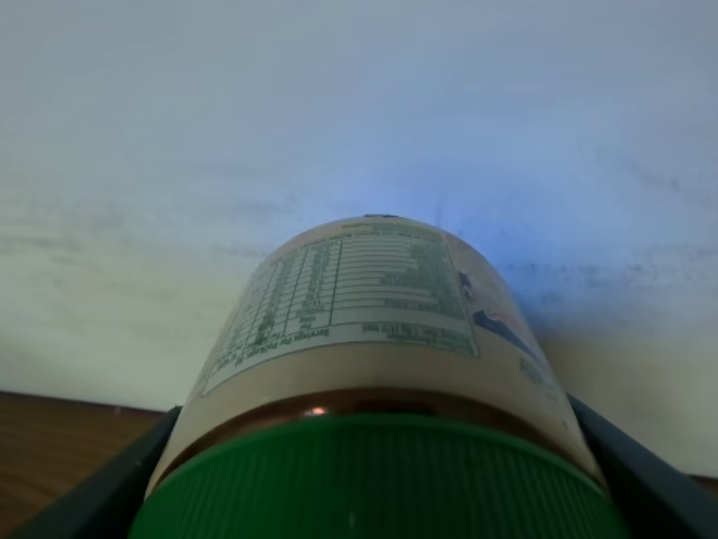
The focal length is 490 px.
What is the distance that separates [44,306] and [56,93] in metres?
0.135

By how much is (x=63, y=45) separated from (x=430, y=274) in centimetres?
13.3

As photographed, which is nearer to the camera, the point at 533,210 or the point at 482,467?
the point at 482,467

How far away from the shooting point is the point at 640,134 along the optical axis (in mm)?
130

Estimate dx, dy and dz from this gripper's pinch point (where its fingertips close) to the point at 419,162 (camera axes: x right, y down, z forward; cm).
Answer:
(1.8, -6.7, 5.4)

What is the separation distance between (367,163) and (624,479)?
0.369 ft

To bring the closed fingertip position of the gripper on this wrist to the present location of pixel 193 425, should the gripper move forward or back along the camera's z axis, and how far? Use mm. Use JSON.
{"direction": "back", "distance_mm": 27}

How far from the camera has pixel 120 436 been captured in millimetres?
307

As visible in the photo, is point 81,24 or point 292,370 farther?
point 81,24

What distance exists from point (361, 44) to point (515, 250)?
85 millimetres

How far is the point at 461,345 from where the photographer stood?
70 mm

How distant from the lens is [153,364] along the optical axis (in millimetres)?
270

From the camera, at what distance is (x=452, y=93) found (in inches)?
5.19

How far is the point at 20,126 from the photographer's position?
0.167m

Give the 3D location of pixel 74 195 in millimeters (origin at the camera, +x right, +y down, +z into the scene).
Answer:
(-110, -29, 187)

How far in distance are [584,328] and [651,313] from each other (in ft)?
0.078

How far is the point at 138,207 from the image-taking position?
0.185 meters

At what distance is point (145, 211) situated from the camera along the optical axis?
0.609 ft

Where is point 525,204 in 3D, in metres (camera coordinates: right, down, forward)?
(0.053, -0.021, 0.153)

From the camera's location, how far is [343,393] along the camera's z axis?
0.060 metres

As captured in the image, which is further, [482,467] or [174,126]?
[174,126]

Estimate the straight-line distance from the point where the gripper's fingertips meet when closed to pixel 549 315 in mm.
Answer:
118

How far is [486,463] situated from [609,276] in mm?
136

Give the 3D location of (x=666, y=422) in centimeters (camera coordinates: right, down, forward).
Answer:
(14.2, 7.1, 22.2)

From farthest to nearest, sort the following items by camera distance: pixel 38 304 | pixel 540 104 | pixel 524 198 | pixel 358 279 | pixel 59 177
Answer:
pixel 38 304 > pixel 59 177 > pixel 524 198 > pixel 540 104 > pixel 358 279

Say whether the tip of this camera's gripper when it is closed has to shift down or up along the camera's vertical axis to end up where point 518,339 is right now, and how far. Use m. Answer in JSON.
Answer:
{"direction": "up", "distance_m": 0.023}

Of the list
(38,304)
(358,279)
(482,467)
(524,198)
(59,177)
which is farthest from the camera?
(38,304)
